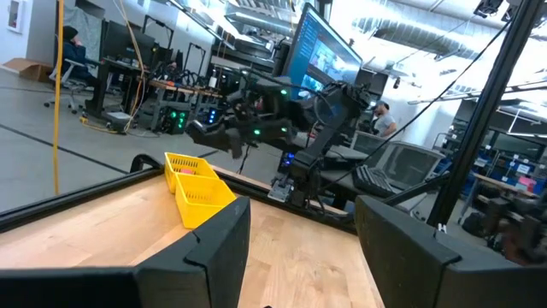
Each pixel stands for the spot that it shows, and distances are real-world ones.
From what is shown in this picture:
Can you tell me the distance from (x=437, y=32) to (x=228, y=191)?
190.13 inches

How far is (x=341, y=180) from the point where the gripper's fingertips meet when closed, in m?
0.965

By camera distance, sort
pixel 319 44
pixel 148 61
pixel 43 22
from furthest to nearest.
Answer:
pixel 43 22, pixel 148 61, pixel 319 44

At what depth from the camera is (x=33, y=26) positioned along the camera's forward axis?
4.803 meters

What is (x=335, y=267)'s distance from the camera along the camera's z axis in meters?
0.542

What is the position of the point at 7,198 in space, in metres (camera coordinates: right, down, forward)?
(-1.817, 0.278, 1.855)

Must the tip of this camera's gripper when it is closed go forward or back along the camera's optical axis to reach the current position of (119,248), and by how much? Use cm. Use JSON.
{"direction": "forward", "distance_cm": 29.4}

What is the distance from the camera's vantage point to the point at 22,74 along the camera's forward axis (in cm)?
487.2

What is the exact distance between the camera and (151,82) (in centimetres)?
425.2

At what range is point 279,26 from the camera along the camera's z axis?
526.9 cm

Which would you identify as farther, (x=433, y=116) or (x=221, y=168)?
(x=433, y=116)

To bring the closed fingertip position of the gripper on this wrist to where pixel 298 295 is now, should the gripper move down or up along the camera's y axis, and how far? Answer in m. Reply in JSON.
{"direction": "down", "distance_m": 0.194}

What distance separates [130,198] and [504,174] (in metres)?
5.717

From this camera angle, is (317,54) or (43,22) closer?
(317,54)

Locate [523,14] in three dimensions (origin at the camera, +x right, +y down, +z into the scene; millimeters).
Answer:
(555, -318, 615)

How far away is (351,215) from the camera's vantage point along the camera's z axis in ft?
2.489

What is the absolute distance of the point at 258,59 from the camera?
215.89 inches

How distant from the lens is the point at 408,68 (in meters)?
4.765

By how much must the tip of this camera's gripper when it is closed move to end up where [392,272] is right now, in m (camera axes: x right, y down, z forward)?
(0.023, 0.014, -0.031)

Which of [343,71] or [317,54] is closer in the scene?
[317,54]

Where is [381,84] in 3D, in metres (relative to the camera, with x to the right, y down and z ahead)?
(1.888, -1.295, 4.918)

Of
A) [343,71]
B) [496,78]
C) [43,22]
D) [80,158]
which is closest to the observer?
[496,78]

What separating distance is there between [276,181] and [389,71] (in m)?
4.714

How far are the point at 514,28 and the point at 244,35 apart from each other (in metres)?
5.332

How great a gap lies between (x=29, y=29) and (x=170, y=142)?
3.260m

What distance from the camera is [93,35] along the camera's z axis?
4395mm

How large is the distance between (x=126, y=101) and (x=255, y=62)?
2452 millimetres
